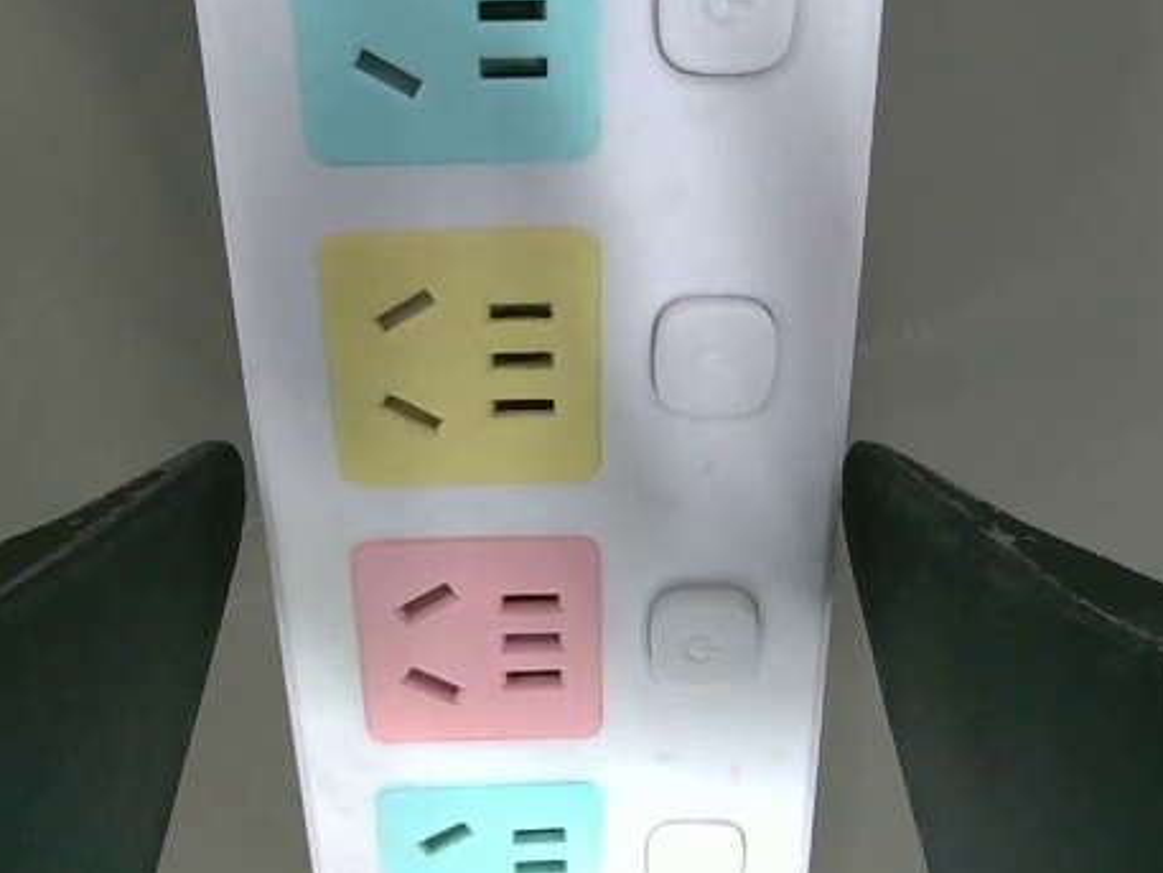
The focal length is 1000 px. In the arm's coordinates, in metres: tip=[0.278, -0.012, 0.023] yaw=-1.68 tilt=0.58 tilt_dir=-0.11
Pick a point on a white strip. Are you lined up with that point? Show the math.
White strip: at (762, 166)
Spot straight below the gripper: (542, 461)
Gap right in the picture ≈ 0.025 m
Gap up in the picture ≈ 0.048 m
Picture right, in the arm's axes = (cos(yaw), sin(yaw)) = (cos(-1.68), sin(-1.68)) = (-0.109, -0.994)
Picture up, in the arm's axes = (-sin(yaw), cos(yaw)) = (0.994, -0.109)
Move = gap right × picture right + gap up × picture up = 0.025 × (-0.109, -0.994) + 0.048 × (0.994, -0.109) = (0.045, -0.030) m
Target = tip + move = (0.278, -0.012) + (0.045, -0.030) = (0.323, -0.042) m
Distance to move = √(0.045² + (-0.030)²) = 0.054 m
Lined up (within 0.02 m)? 0.054 ≥ 0.02, so no
